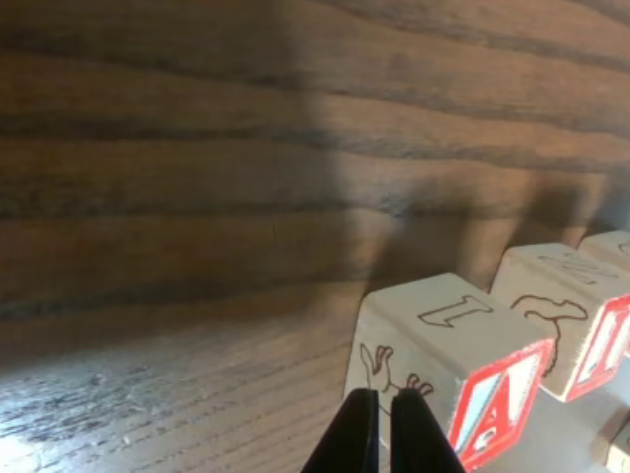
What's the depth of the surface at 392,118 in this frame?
9.8 cm
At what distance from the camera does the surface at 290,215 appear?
9.4 cm
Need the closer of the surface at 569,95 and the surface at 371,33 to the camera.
the surface at 371,33
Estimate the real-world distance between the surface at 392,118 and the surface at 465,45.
2.1 cm
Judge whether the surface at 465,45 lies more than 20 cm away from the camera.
no
